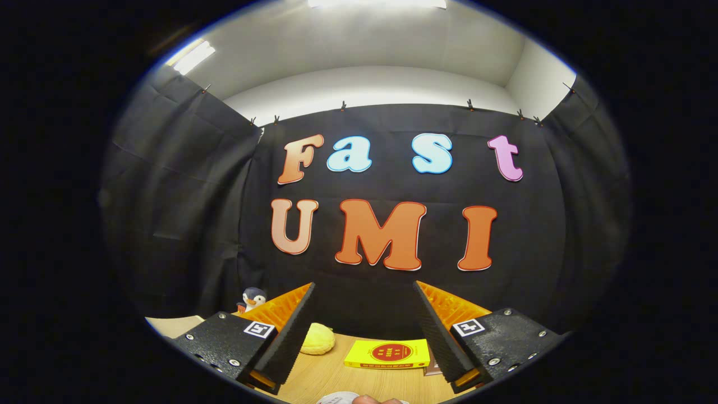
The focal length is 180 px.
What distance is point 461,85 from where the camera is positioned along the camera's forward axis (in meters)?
1.090

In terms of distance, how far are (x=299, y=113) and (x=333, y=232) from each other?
3.819 feet

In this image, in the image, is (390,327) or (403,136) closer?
(390,327)

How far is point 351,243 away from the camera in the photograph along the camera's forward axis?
0.783 metres

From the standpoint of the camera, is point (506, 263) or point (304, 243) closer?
point (506, 263)

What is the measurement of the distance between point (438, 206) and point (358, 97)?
114.7 cm

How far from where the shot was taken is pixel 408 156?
0.831 meters

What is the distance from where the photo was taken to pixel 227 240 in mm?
856

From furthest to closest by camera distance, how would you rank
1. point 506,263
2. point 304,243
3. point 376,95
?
point 376,95 → point 304,243 → point 506,263

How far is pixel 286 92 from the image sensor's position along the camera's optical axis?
139.2 cm

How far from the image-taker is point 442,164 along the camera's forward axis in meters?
0.779

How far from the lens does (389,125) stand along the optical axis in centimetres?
91.2

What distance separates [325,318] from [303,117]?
1.434m

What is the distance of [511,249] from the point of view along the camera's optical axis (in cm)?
60.2

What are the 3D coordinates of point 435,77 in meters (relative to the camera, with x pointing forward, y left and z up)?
(1.159, -0.629, 1.370)

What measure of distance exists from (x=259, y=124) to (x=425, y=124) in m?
1.412

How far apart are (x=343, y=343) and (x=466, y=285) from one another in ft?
1.859

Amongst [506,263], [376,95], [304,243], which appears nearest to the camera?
[506,263]

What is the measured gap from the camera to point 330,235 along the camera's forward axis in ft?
2.691

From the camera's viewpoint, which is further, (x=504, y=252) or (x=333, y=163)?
(x=333, y=163)

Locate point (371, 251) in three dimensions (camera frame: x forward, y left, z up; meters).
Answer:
(0.752, -0.022, -0.203)

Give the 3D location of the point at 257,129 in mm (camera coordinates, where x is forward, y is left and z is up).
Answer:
(1232, 925, 782)

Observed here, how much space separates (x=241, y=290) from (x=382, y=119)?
142.5 cm
